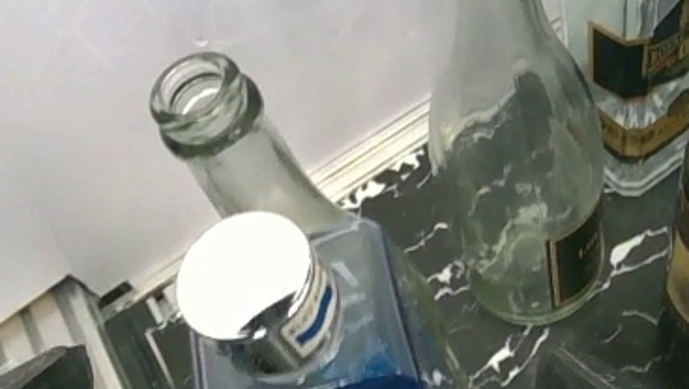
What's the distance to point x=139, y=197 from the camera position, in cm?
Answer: Estimated at 56.9 centimeters.
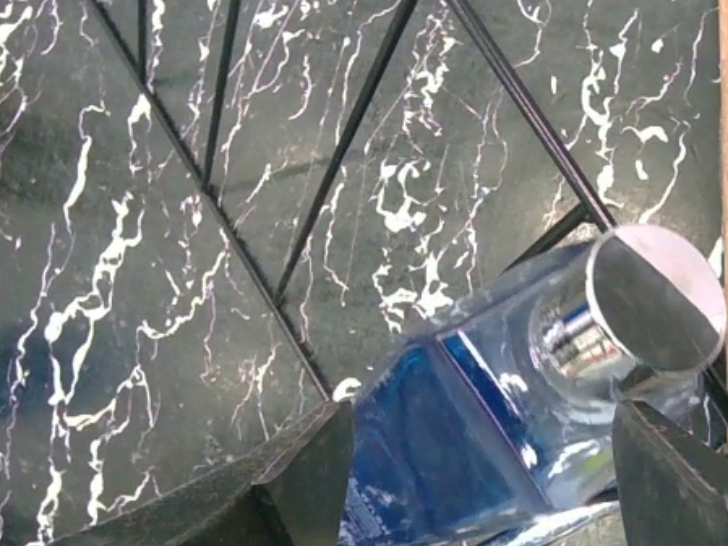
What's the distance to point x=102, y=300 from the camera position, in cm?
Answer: Estimated at 50.1 centimeters.
